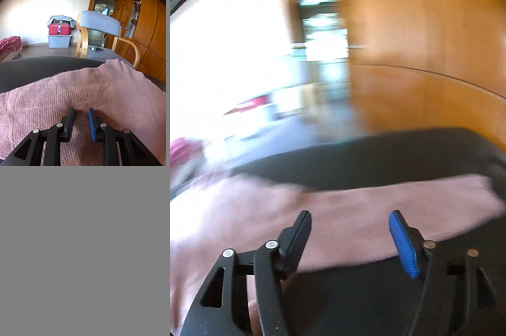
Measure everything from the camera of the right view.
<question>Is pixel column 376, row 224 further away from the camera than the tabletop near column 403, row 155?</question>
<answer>No.</answer>
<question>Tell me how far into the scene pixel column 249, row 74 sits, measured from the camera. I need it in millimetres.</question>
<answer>~718 mm.</answer>
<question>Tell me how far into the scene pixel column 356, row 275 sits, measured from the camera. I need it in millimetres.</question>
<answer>~159 mm.</answer>
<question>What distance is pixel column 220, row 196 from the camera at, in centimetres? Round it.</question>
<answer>~28 cm.</answer>
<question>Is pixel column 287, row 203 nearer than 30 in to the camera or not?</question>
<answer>Yes.</answer>
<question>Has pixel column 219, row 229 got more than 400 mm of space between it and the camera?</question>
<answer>No.</answer>
